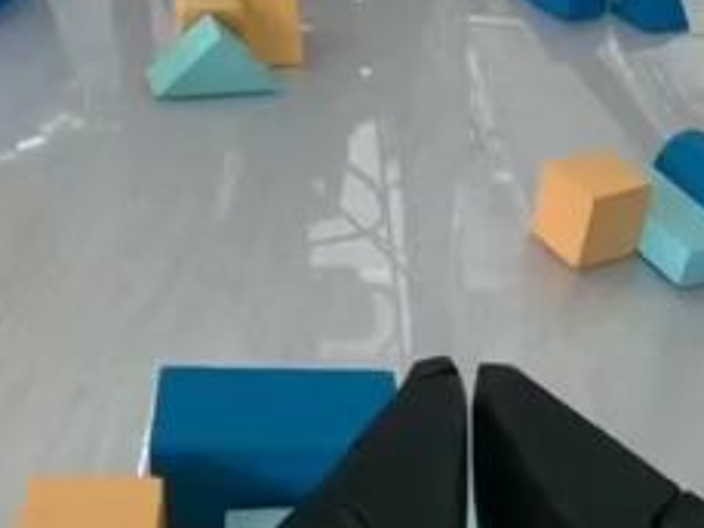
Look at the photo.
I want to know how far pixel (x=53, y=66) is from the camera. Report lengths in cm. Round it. about 56 cm
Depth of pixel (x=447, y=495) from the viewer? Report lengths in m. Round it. about 0.07 m
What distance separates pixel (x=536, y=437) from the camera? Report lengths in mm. about 86 mm
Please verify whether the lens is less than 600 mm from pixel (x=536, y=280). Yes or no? yes
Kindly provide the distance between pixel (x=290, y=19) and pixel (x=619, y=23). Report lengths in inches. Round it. about 10 in
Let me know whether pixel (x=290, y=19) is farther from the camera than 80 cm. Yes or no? no
